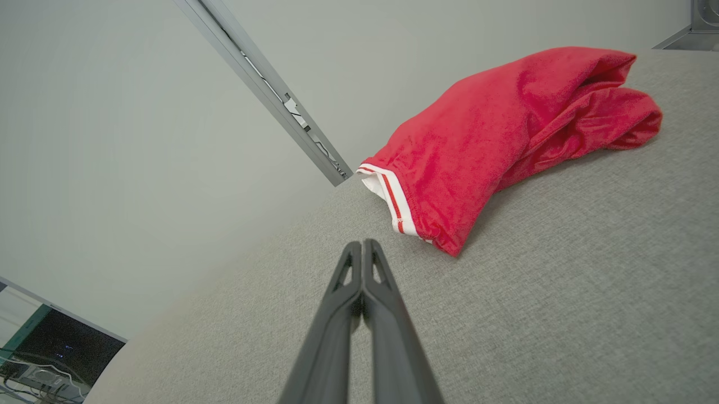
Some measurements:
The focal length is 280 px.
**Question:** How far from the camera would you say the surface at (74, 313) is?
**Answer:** 91.0 centimetres

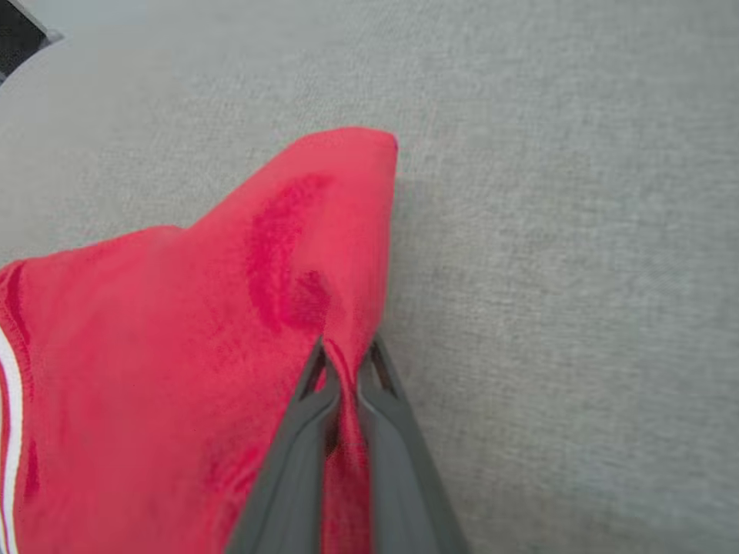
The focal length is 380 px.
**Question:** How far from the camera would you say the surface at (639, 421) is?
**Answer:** 11.1 centimetres

